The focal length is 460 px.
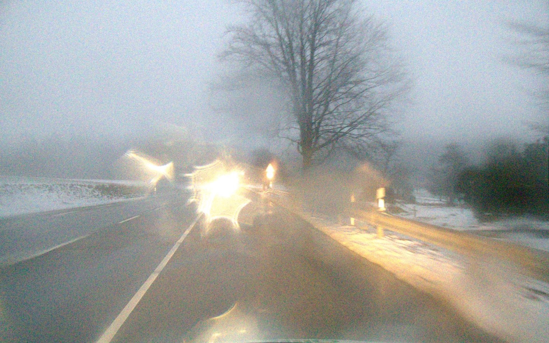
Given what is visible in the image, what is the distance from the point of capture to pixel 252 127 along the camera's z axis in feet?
108

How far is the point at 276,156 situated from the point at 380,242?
36.3 metres

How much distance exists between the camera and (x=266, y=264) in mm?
8190

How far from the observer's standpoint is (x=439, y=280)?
6580mm

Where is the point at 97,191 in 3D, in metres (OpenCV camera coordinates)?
(-15.54, 1.81, 39.51)

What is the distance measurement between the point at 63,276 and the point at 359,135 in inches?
797

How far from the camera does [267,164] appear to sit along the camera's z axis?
45.9m

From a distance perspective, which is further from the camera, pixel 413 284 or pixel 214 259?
pixel 214 259

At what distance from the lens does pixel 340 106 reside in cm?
2843

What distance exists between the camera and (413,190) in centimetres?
1016

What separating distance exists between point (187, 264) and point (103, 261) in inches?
68.7

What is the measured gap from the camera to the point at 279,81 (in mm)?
24357

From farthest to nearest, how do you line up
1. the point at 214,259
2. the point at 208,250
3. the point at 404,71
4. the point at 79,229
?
the point at 404,71, the point at 79,229, the point at 208,250, the point at 214,259

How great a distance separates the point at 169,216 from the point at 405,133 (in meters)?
14.3

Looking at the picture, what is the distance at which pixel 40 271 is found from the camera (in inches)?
308

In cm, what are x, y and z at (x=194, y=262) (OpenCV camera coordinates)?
(-153, 163, 840)

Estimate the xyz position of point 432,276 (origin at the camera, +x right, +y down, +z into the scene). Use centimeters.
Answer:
(221, 148, 666)

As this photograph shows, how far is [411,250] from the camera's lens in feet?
27.7

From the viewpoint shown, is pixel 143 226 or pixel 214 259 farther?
pixel 143 226

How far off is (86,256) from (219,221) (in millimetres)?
6483

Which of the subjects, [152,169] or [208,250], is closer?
[208,250]

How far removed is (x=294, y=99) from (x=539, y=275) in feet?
83.8

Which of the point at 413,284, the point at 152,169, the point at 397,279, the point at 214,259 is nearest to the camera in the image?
the point at 413,284
